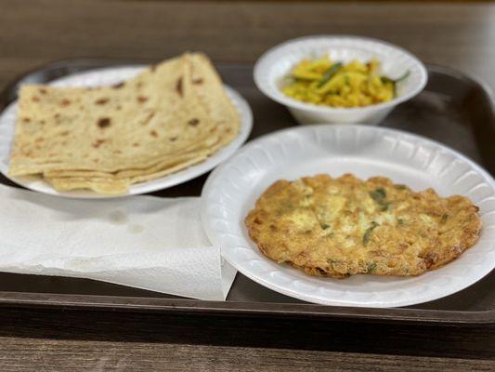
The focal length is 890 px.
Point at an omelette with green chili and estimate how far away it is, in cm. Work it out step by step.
Location: (360, 226)
Endpoints: (245, 220), (479, 232)
Span in the image = √((479 - 245)² + (232 - 220)²) = 234 px
Actual span ≈ 17.2 cm
Distance from the camera = focal length · actual span / span in the image = 890 · 17.2 / 234 = 65.4 cm
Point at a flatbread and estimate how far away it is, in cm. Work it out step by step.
Location: (123, 126)
Endpoints: (13, 151), (232, 106)
Span in the image = √((232 - 13)² + (151 - 106)²) = 224 px
Actual span ≈ 19.4 cm
Distance from the camera = focal length · actual span / span in the image = 890 · 19.4 / 224 = 77.1 cm
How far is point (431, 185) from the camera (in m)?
0.71
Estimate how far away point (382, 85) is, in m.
0.79
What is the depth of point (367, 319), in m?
0.59
